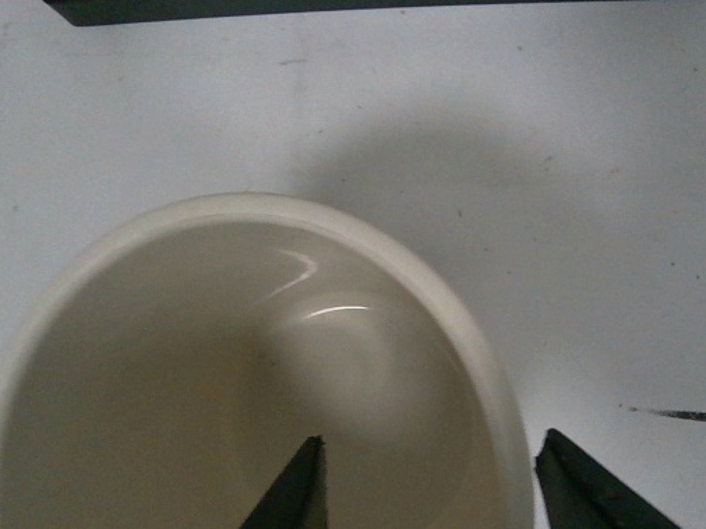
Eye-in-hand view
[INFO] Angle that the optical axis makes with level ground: 74°
